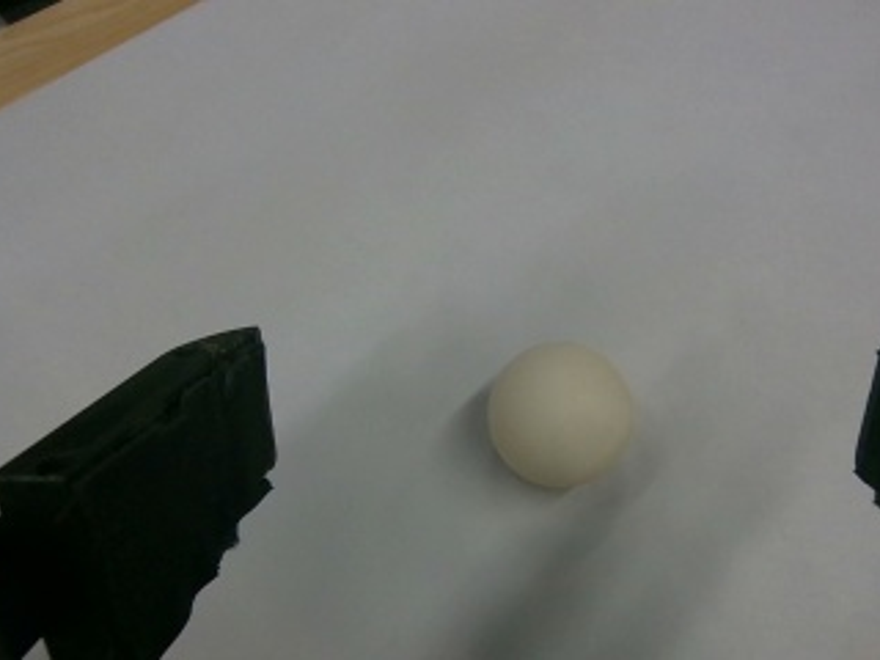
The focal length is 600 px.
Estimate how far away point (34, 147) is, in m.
0.251
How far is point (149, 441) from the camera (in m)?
0.063
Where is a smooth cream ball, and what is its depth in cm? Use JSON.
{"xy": [559, 400], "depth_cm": 15.2}
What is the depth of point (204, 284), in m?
0.215
